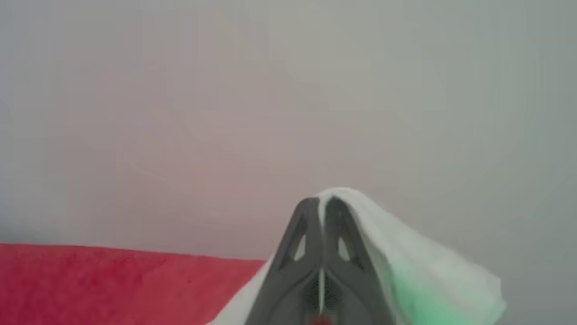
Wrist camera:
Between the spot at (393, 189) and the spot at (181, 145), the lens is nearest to the spot at (393, 189).
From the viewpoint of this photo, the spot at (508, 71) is eighteen centimetres away.
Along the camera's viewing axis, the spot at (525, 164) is twenty-one centimetres out.
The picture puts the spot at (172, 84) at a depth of twenty-five centimetres.
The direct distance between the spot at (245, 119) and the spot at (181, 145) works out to six centimetres.
